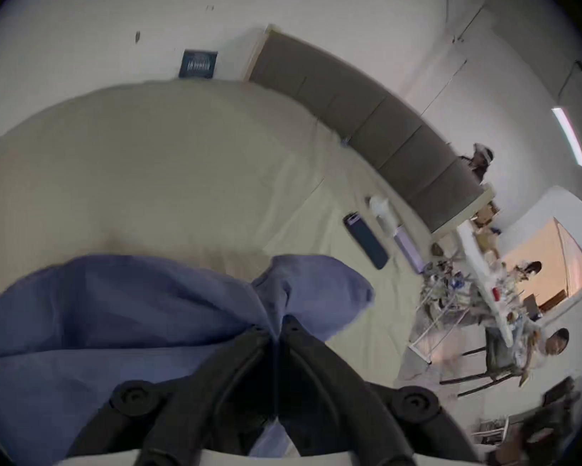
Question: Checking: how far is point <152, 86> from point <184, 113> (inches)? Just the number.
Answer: 10.0

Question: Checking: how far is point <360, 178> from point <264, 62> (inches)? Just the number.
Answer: 28.1

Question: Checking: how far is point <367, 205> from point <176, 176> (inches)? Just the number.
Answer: 19.0

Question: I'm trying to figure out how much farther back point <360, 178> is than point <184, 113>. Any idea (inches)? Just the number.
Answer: 7.4

